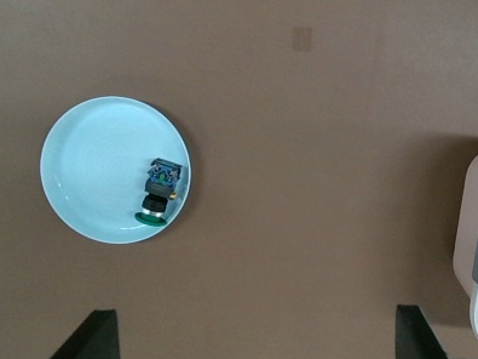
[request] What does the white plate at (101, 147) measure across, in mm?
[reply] 183 mm.
